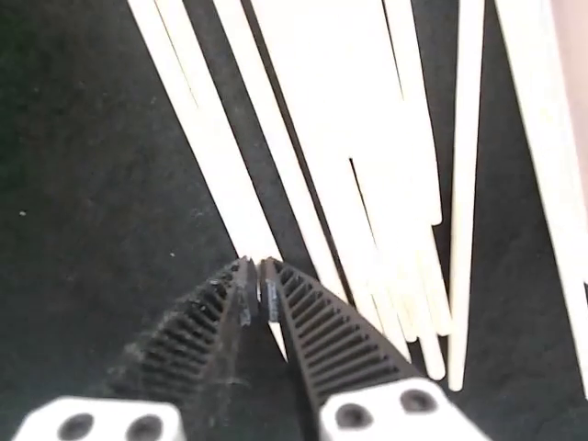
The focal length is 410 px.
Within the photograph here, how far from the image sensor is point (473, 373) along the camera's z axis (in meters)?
0.147

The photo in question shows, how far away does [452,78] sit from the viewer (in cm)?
11.2

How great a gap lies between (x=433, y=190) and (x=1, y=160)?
0.116 metres

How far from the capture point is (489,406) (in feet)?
0.502

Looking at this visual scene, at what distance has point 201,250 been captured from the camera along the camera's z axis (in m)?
0.119

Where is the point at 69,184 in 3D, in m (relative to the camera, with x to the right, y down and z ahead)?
(-0.061, -0.010, 0.109)

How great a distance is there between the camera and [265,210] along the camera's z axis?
0.386 feet

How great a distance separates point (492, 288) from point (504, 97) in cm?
6.0

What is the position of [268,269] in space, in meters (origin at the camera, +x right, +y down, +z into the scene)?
(-0.010, 0.014, 0.117)

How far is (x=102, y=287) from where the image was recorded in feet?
0.390

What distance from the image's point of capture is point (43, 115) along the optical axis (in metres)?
0.102

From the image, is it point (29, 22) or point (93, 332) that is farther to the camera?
point (93, 332)

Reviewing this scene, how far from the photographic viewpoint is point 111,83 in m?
0.102

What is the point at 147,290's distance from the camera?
0.121 metres

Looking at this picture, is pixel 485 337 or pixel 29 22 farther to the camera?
pixel 485 337

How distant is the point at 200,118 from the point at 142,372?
62mm

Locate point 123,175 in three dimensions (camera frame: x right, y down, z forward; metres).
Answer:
(-0.047, -0.012, 0.110)

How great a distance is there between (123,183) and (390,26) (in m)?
0.080

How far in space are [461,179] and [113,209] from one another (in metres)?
0.098

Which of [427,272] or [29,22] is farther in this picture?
[427,272]

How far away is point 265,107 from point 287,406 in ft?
0.325
